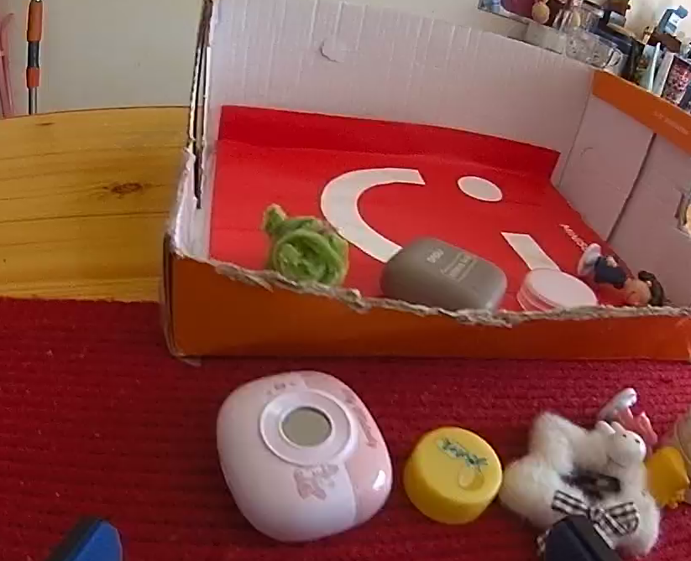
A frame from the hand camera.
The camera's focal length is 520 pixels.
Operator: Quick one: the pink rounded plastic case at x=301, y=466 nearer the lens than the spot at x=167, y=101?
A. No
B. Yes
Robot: B. Yes
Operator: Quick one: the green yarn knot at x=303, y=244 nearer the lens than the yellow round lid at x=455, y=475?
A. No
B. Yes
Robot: A. No
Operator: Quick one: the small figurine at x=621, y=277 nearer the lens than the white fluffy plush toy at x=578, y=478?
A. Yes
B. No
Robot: B. No
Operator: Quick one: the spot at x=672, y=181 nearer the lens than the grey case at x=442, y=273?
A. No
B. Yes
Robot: A. No
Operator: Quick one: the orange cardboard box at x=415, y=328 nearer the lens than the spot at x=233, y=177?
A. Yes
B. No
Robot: A. Yes
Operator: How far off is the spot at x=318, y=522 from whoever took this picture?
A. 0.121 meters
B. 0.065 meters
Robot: A. 0.121 meters
